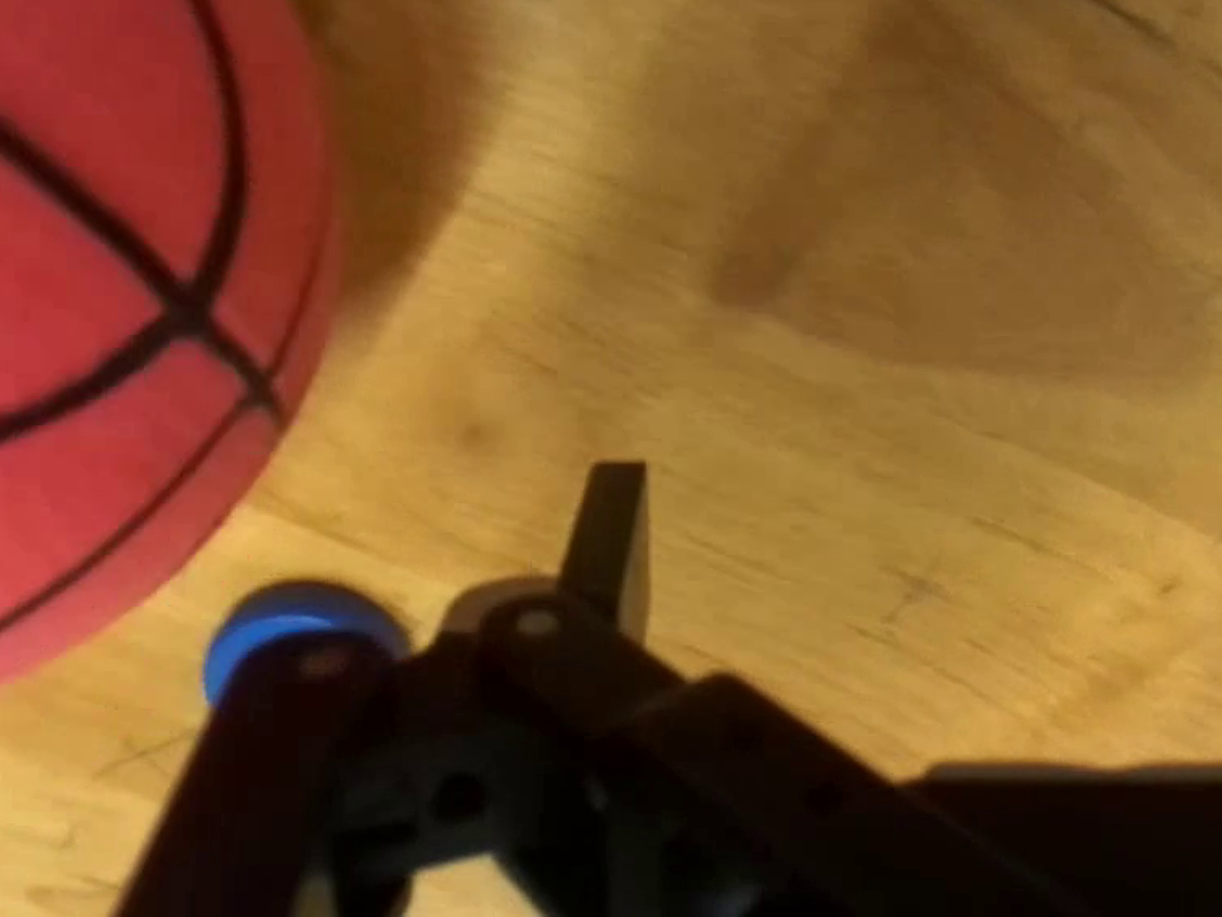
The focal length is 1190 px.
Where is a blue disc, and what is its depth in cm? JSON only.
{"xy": [296, 607], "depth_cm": 22.6}
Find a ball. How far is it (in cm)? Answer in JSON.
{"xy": [16, 159], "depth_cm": 11.3}
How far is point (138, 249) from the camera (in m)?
0.124
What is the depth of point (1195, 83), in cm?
20.1
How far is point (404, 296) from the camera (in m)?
0.207
